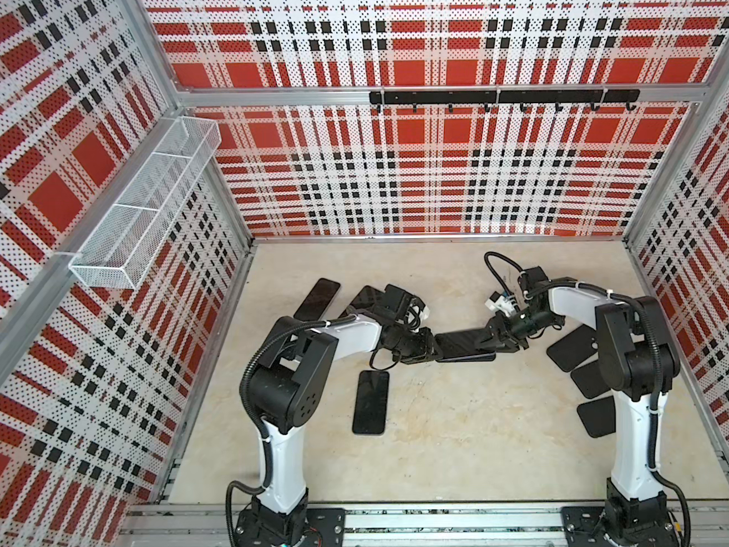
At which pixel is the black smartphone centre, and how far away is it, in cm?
(369, 418), 88.3 cm
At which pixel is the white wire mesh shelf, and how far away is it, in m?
(117, 253), 0.692 m
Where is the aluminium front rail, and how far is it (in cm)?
(425, 545), 74.1 cm
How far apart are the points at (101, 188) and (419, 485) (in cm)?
80.6
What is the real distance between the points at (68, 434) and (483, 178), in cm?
102.8
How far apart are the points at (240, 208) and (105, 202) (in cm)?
47.5
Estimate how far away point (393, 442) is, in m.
0.858
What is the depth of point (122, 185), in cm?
73.7
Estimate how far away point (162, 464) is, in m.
0.871
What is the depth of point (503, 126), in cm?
100.4
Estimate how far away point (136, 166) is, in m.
0.773
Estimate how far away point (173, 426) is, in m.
0.918
